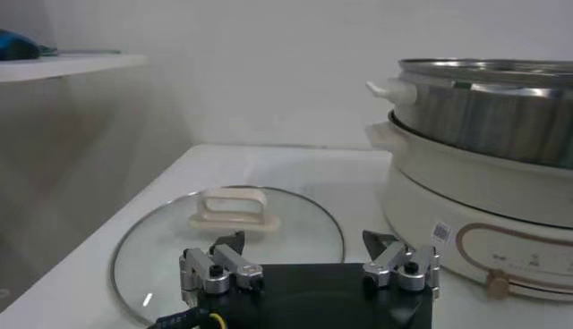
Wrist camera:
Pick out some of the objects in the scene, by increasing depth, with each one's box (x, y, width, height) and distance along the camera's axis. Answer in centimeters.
white electric cooker: [367, 59, 206, 241], 27.3 cm
glass pot lid: [110, 186, 235, 139], 33.7 cm
white shelf: [0, 54, 147, 28], 37.6 cm

